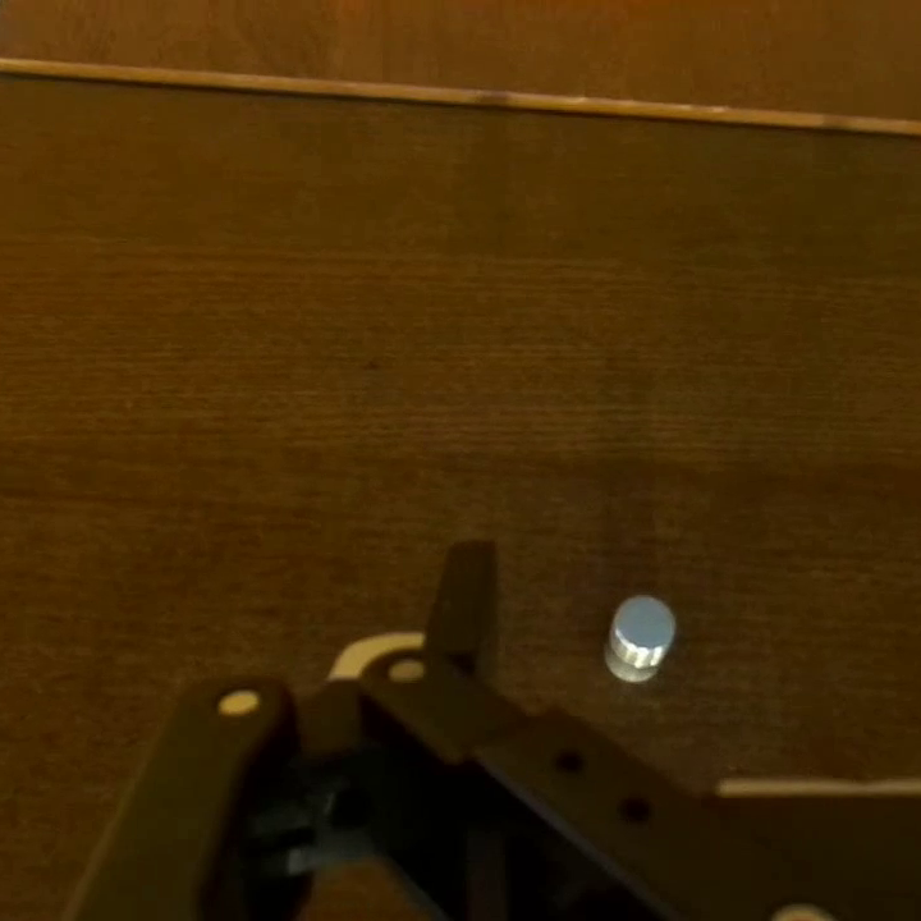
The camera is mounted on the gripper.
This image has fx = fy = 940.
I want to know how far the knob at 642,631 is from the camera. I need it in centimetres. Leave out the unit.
18.2

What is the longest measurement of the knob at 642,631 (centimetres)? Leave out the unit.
1.9

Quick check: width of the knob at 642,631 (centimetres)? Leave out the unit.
1.2

